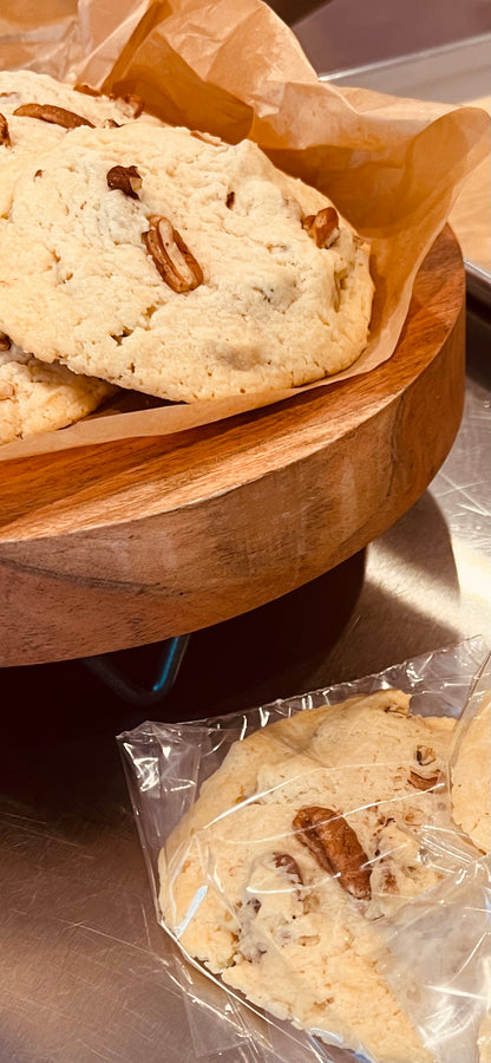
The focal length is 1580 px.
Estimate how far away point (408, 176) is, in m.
0.507
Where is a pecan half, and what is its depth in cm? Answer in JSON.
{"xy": [334, 848], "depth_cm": 41.8}
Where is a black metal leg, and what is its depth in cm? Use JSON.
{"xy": [133, 687], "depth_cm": 50.0}
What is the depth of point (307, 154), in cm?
52.6
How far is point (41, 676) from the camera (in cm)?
51.9
